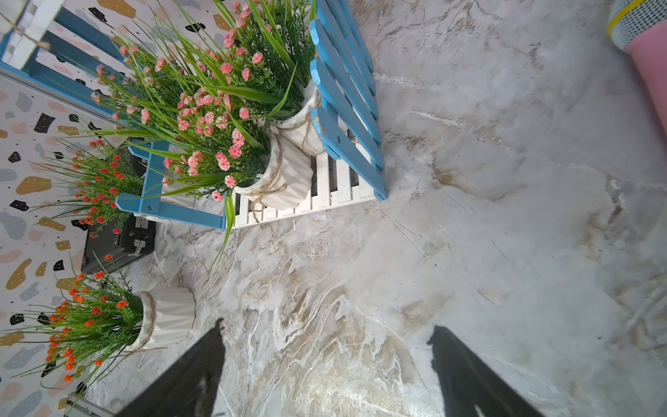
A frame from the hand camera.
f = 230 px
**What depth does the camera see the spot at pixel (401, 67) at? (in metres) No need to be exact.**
Depth: 0.33 metres.

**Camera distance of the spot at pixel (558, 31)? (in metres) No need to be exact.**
About 0.25 metres from the camera.

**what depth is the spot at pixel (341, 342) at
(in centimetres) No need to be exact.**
Depth: 29 centimetres.

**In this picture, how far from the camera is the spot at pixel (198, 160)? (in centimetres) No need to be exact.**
Roughly 22 centimetres.

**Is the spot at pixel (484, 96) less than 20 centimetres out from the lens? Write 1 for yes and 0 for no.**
0

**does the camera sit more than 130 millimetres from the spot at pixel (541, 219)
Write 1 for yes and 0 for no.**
1

